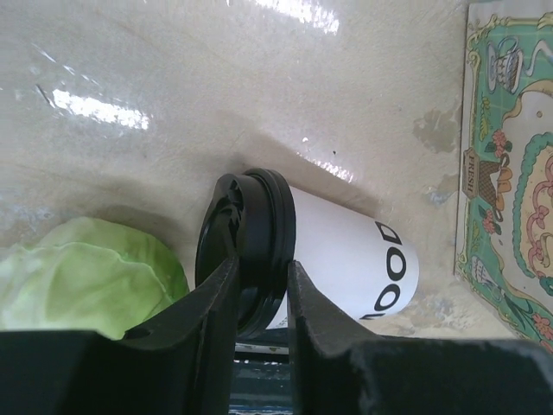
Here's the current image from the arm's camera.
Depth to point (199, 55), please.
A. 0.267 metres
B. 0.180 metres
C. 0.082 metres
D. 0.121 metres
B

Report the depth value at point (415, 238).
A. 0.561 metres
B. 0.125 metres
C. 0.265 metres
C

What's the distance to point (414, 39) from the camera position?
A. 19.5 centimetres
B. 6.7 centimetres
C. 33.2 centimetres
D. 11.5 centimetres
A

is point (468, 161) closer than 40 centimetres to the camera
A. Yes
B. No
A

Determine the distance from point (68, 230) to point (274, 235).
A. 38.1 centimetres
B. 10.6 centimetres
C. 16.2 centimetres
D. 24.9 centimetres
B

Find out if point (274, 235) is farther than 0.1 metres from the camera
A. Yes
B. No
A

